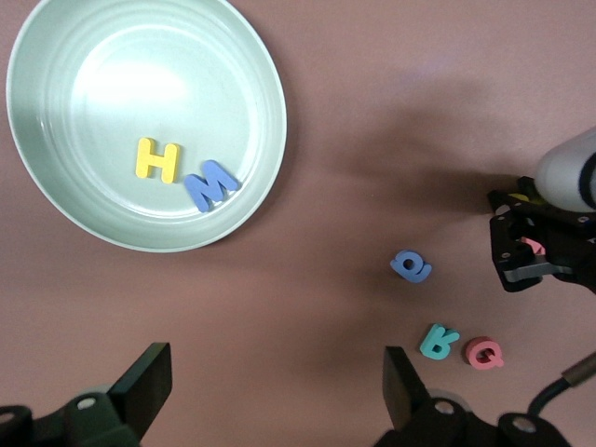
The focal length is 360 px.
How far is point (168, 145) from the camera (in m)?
0.280
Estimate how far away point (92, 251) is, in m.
0.313
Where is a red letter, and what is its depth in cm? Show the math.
Position in the image: (484, 352)
Opposite edges: (465, 356), (501, 350)
Size in pixels = sqrt((501 - 465)^2 + (356 - 350)^2) = 36 px
Actual size: about 3.6 cm
Depth = focal length * actual size / size in pixels = 360 * 3.6 / 36 = 36.0 cm
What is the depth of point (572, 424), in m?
0.383
